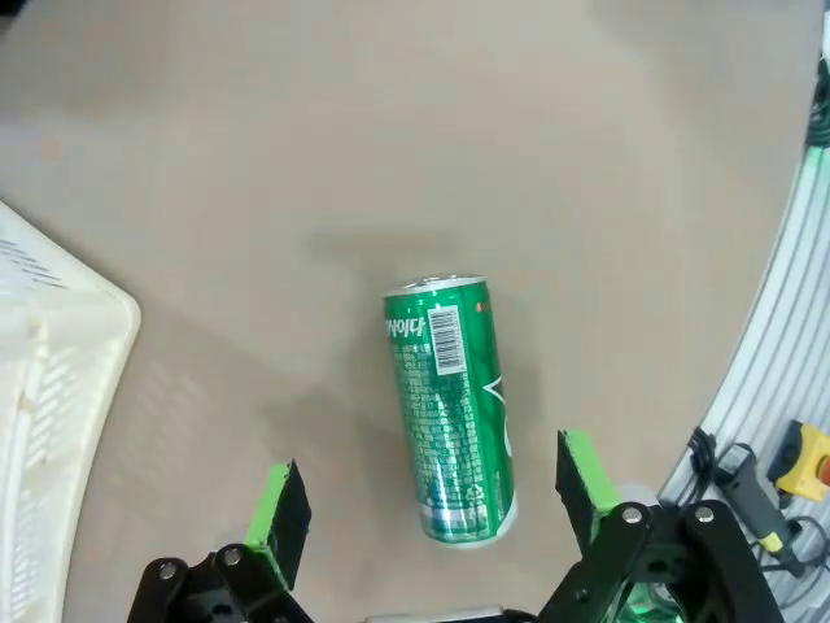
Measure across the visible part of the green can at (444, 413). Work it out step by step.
Physical span ≈ 4.9 cm
Opposite edges: (405, 419), (505, 404)
Span in pixels = √((505 − 405)² + (419 − 404)²) = 101 px
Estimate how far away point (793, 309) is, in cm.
42.4
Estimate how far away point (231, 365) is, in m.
0.253
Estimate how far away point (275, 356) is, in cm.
25.4
